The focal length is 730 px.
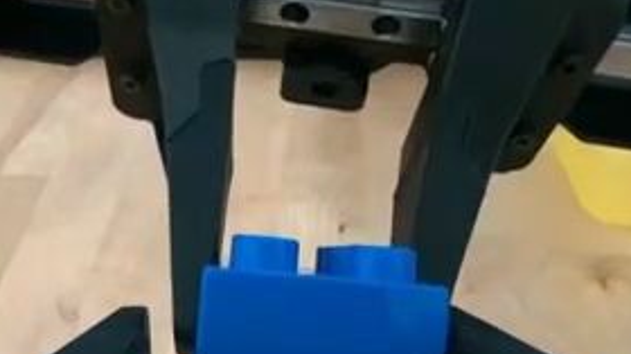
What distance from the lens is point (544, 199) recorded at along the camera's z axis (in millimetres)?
426

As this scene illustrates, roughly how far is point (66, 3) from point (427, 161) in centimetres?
10.8

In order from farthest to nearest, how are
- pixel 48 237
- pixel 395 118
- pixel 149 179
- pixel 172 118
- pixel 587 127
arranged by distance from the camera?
pixel 395 118 → pixel 149 179 → pixel 48 237 → pixel 587 127 → pixel 172 118

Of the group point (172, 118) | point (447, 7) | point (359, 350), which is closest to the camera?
point (359, 350)

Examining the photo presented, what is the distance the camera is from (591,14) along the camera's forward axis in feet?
0.478

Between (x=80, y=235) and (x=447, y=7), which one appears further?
(x=80, y=235)

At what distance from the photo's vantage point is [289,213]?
40.9 cm

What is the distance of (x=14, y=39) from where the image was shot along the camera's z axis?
0.187m

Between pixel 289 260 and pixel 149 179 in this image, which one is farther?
pixel 149 179

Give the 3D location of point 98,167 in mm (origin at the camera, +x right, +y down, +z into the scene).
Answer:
(-134, -6, 436)

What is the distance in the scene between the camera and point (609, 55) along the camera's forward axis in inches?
6.81

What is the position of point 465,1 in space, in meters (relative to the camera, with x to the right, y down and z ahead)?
(0.027, -0.033, 0.144)

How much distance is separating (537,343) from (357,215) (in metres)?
0.117

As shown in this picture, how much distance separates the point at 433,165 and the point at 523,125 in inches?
1.52

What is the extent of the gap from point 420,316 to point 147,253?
0.298 meters

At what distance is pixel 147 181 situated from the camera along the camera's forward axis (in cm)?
42.7

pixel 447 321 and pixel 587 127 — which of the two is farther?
pixel 587 127

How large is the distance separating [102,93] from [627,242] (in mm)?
342

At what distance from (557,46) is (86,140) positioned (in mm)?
365

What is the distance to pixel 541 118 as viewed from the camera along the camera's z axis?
0.165 meters

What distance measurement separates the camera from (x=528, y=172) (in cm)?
44.7

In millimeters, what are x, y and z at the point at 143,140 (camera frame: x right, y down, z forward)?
(-112, -23, 462)

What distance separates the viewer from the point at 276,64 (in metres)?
0.544
